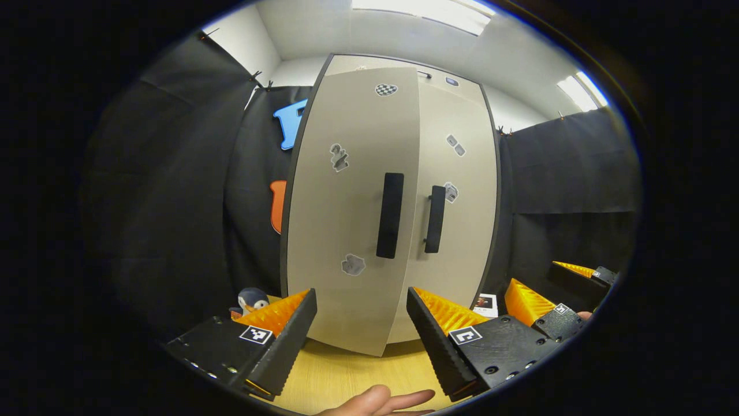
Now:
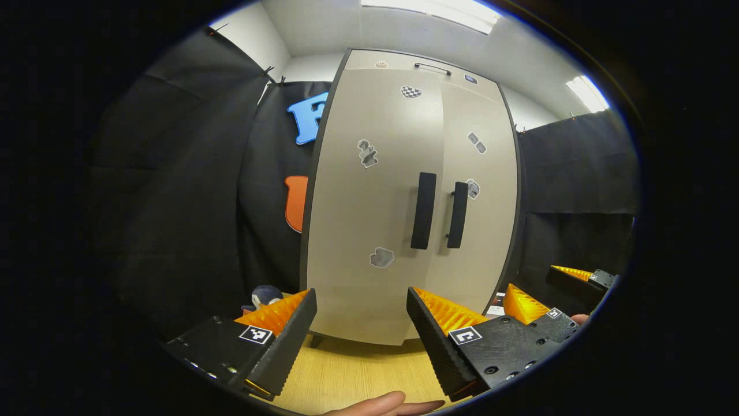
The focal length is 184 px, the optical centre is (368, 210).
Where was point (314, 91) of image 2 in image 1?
[300, 95]
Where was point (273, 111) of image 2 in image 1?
[260, 116]
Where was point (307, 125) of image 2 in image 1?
[292, 130]
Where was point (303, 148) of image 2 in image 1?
[287, 153]
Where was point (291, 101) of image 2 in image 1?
[278, 106]
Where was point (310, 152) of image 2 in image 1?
[290, 157]
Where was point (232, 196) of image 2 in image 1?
[219, 200]
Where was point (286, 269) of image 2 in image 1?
[271, 272]
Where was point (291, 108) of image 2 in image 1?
[277, 113]
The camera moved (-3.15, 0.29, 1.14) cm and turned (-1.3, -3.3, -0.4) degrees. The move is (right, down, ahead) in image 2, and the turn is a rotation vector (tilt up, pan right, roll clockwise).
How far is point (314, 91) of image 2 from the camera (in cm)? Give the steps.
In image 1: (300, 95)
Lens distortion: too large to triangulate
Estimated depth: about 79.4 cm
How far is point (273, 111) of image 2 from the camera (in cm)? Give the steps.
In image 1: (260, 116)
Lens distortion: too large to triangulate
Estimated depth: about 76.0 cm
